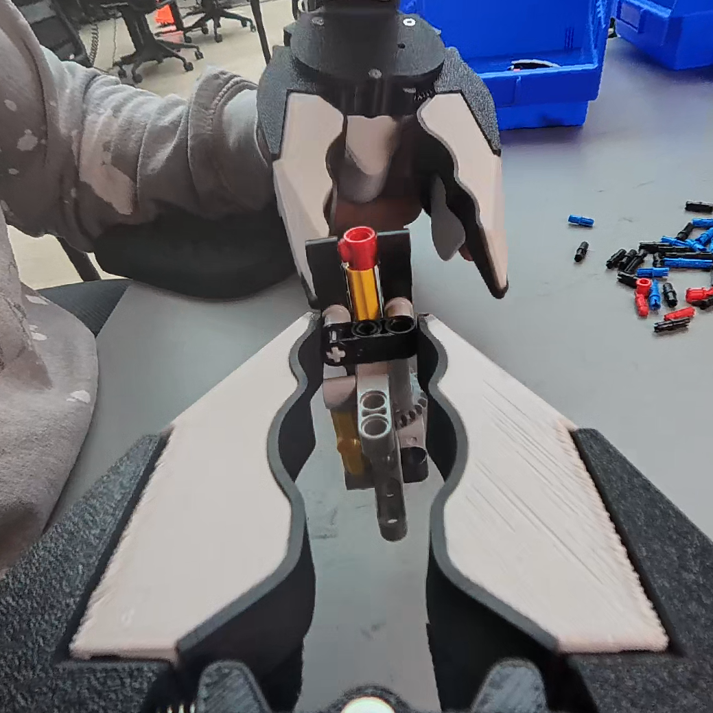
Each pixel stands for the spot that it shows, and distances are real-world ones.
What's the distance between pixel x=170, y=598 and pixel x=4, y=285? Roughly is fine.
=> 28 centimetres
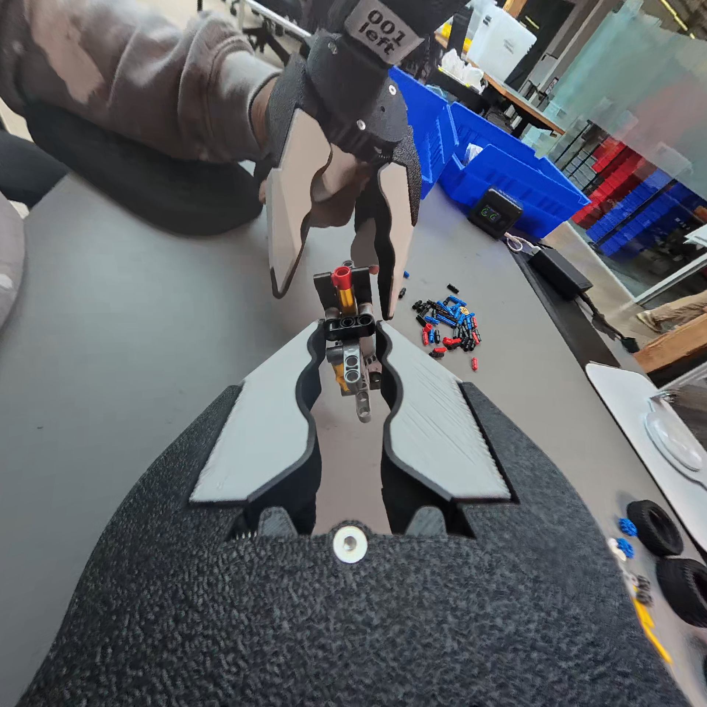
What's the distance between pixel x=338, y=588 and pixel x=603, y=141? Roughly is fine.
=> 605 centimetres
